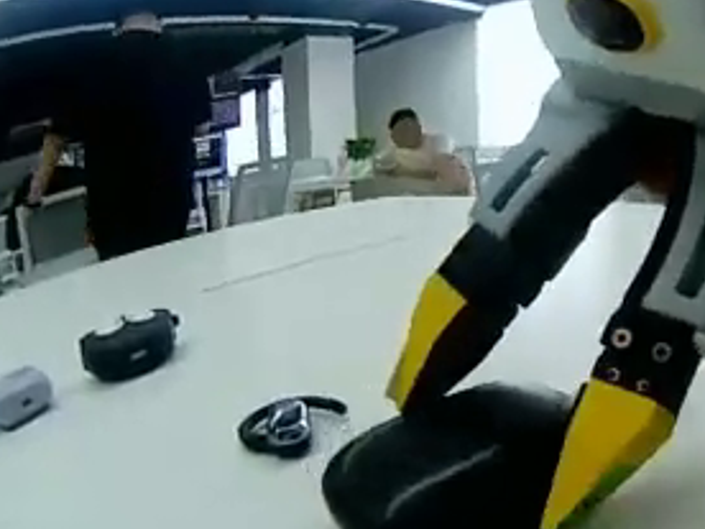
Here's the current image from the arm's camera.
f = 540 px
Q1. From the camera's point of view, which is nearer: the point at (650, 47) or the point at (328, 34)?
A1. the point at (650, 47)

Q2. is the point at (328, 134) more distant from the lens than the point at (455, 405)
True or false?
A2. true

Q3. The point at (650, 47) and the point at (455, 405): distance? No need to be exact. Spell it out.
A3. twelve centimetres

Q4. Is the point at (619, 471) located more distant from the camera compared to the point at (407, 379)? True or false?
A4. false

Q5. So how far away from us is the point at (491, 83) in this picture? No need to be exact. Spell it out.
A5. five hundred fifty-one centimetres

